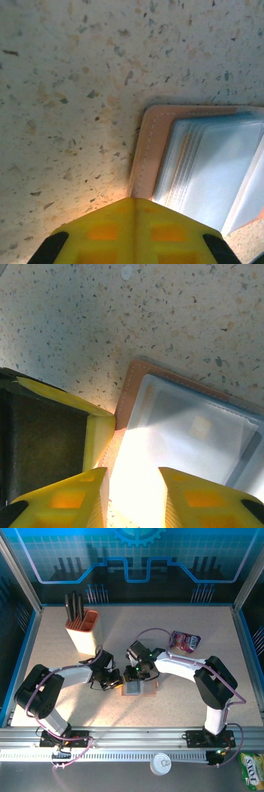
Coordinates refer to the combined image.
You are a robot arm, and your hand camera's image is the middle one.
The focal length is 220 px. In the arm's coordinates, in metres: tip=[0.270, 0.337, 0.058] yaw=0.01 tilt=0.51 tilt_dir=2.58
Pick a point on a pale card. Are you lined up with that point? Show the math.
Pale card: pixel (197, 429)
Going straight down, the gripper lands at: (157, 448)
Gap right in the picture ≈ 0.022 m
Gap up in the picture ≈ 0.015 m
Picture right, in the arm's axes = (cos(yaw), sin(yaw)) = (cos(0.01), sin(0.01)) = (1.000, 0.010)
Picture up, in the arm's axes = (-sin(yaw), cos(yaw)) = (-0.010, 1.000)
Move = gap right × picture right + gap up × picture up = 0.022 × (1.000, 0.010) + 0.015 × (-0.010, 1.000) = (0.022, 0.015) m
Goal = tip + move = (0.270, 0.337) + (0.022, 0.015) = (0.292, 0.352) m
Distance to move = √(0.022² + 0.015²) = 0.027 m
Lined up (within 0.02 m)? 0.027 ≥ 0.02, so no
